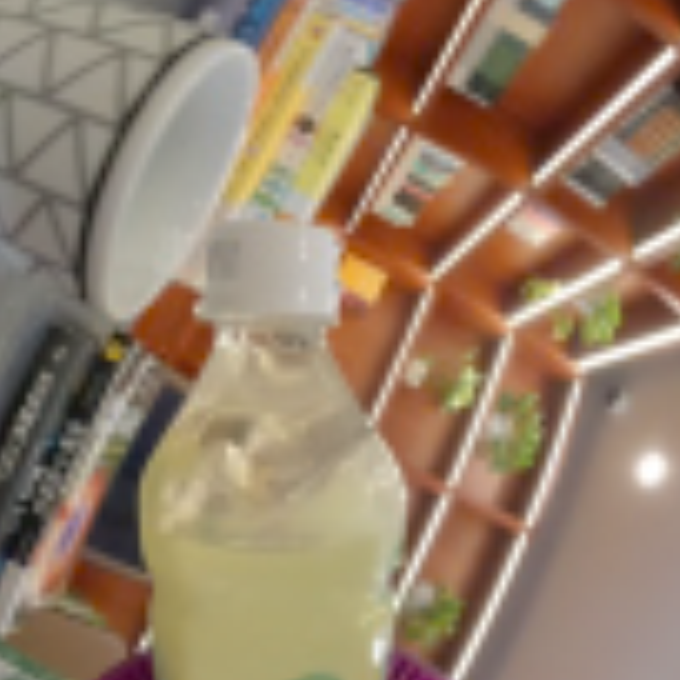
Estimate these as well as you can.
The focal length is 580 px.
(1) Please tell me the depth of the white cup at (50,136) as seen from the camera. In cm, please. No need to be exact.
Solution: Roughly 10 cm from the viewpoint.
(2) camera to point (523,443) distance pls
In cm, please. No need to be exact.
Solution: Point (523,443) sits about 246 cm away.
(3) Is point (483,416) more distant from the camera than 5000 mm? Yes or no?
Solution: no
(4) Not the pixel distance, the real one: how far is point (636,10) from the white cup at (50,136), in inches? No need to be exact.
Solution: roughly 54 in
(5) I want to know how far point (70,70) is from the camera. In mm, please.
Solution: Looks like 101 mm.
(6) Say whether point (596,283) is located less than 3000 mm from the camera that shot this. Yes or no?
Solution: yes
